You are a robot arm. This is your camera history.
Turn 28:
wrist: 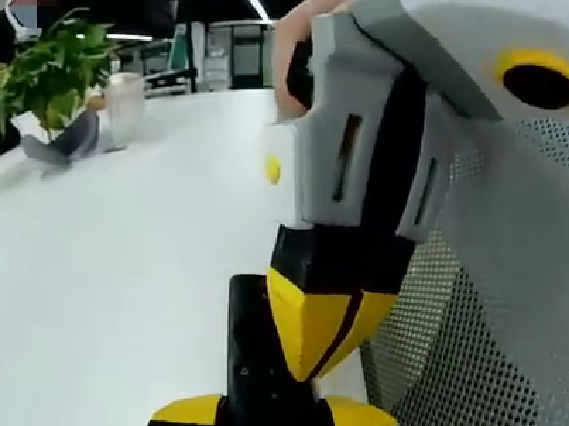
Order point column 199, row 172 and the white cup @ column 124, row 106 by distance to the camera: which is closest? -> Point column 199, row 172.
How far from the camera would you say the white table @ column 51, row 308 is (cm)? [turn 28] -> 15.8 cm.
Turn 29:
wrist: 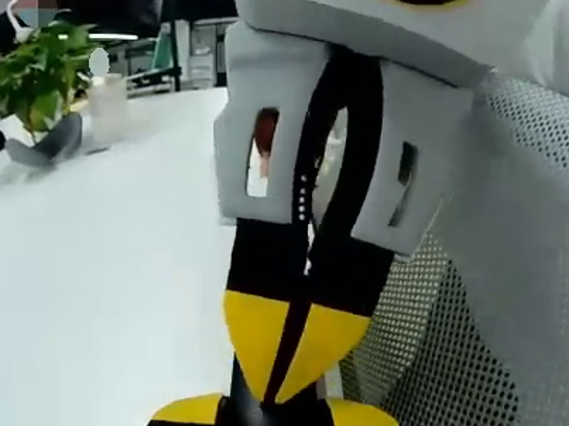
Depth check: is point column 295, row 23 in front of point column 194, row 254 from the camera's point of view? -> Yes.
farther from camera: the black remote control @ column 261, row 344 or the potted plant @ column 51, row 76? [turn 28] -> The potted plant.
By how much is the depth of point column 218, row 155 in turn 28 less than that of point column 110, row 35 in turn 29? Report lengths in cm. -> 397.8 cm.
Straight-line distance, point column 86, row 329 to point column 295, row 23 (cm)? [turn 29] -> 19.2 cm.
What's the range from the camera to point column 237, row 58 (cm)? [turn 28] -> 508.0 cm.
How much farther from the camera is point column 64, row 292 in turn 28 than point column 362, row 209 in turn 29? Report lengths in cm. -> 8.2 cm.
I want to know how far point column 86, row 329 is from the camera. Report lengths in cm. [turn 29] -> 14.6 cm.
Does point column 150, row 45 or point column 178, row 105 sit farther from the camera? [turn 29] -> Point column 150, row 45.
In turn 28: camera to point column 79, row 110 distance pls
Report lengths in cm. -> 48.1 cm.
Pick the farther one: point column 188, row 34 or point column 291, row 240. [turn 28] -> Point column 188, row 34.
